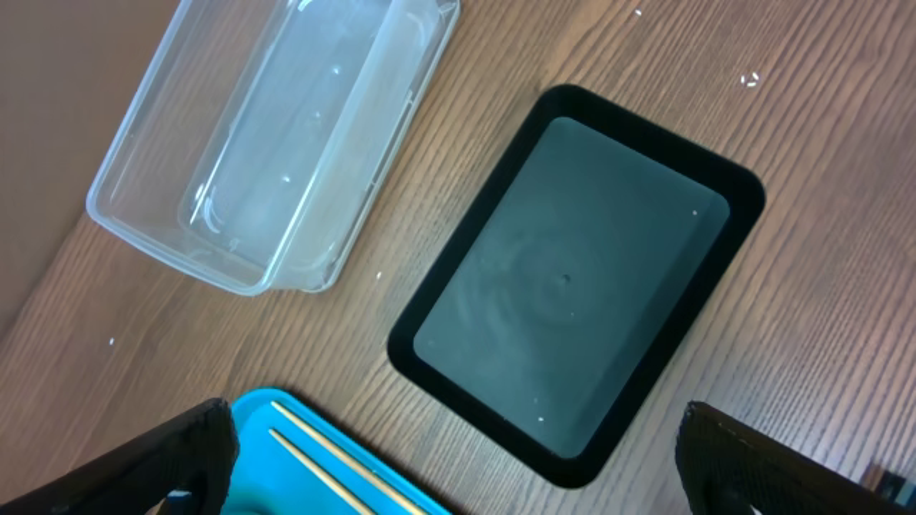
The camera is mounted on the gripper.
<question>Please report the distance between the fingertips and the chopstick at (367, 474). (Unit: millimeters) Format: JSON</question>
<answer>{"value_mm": 342}</answer>
